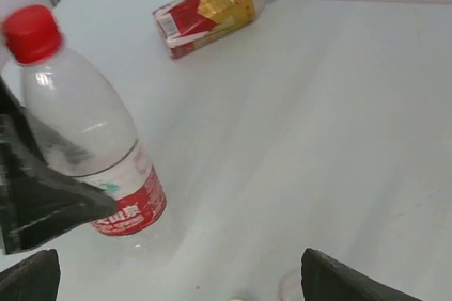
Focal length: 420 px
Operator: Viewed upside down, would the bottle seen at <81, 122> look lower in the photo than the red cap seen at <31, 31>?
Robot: No
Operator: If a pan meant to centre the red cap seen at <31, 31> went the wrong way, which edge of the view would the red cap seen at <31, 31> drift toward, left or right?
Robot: Left
